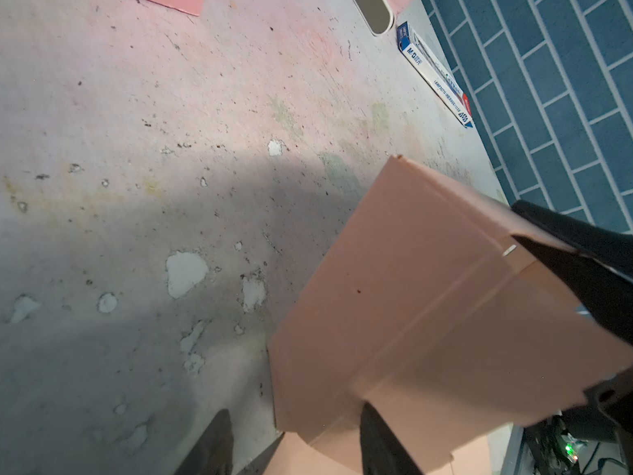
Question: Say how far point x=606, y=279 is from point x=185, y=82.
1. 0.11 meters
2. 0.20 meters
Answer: 2

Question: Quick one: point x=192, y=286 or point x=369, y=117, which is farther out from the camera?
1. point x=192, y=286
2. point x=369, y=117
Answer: 2

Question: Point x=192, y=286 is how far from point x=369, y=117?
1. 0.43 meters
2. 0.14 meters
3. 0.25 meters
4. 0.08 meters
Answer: 3

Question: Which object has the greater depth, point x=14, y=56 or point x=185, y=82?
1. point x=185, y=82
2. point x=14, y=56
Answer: 1

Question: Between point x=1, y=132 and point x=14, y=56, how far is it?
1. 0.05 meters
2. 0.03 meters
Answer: 2

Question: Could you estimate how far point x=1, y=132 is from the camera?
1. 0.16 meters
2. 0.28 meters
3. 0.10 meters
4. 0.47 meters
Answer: 3

